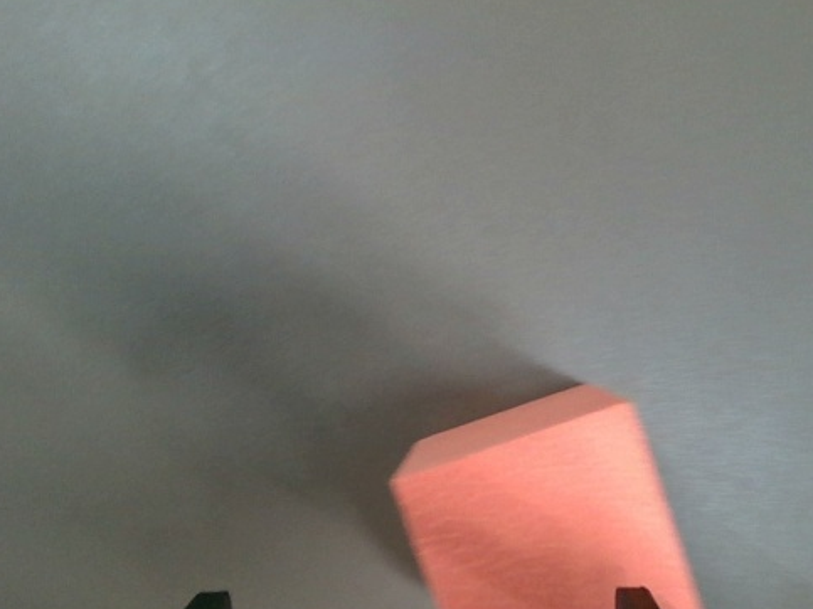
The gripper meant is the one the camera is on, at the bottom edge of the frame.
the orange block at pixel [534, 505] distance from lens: 15cm
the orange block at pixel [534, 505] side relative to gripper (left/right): Right
